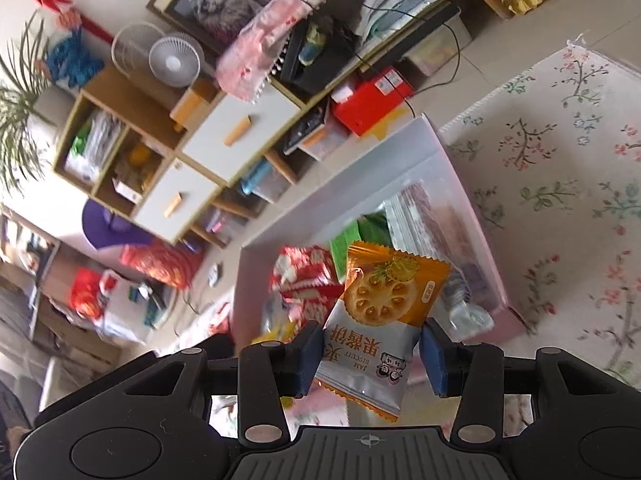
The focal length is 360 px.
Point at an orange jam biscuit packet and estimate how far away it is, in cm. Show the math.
Position in the image: (386, 308)
Opposite edges: (350, 398), (401, 251)
Apparent span = √((401 - 350)² + (398 - 251)²) = 156 px
Real span ≈ 6.0 cm
Distance from the camera = focal length × real span / apparent span = 360 × 6.0 / 156 = 13.8 cm
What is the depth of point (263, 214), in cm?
128.4
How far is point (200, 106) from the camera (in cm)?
92.3
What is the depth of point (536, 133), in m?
0.26
